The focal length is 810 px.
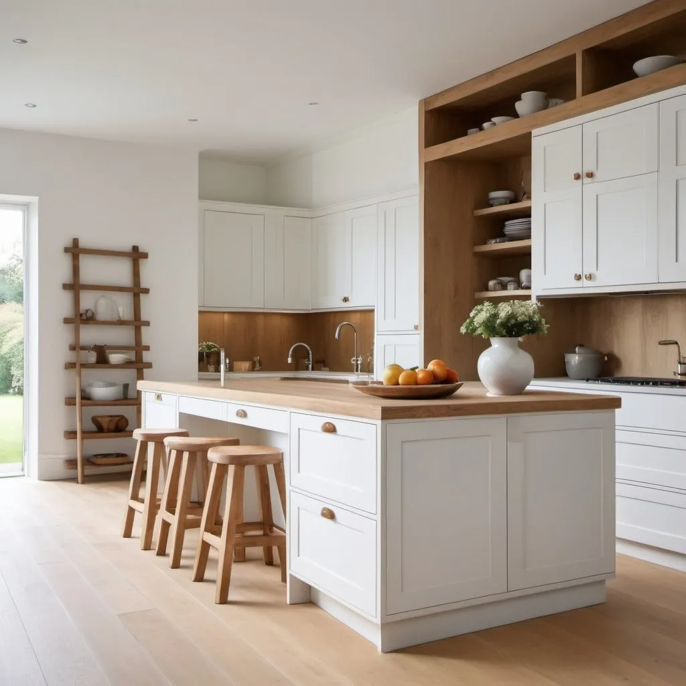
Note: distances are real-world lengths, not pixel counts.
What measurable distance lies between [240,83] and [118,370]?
107 inches

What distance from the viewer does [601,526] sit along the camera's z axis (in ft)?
10.4

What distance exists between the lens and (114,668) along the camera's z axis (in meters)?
2.60

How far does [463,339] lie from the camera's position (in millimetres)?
5770

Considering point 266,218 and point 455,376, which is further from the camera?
point 266,218

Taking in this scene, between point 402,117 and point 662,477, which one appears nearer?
point 662,477

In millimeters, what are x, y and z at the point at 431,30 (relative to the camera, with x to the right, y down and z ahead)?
(491, -1730, 4484)

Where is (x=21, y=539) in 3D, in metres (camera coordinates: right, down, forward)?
(-1.75, 1.07, 4.40)

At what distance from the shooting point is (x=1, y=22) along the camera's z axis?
172 inches

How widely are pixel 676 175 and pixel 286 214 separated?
4041 millimetres

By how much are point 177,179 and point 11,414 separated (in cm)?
241

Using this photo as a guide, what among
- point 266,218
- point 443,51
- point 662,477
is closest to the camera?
point 662,477

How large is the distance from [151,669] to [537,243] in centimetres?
337

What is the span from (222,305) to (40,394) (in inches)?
67.7

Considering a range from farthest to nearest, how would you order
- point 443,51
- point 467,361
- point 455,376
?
point 467,361
point 443,51
point 455,376

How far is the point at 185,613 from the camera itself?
3.15 meters

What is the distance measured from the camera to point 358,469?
9.20ft

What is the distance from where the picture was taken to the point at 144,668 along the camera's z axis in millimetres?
2605

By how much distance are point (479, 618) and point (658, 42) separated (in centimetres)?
332

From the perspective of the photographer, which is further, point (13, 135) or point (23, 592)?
point (13, 135)

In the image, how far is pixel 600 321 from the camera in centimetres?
515

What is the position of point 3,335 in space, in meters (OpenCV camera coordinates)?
(-2.76, -0.06, 6.59)

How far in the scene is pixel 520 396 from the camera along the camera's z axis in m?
3.17
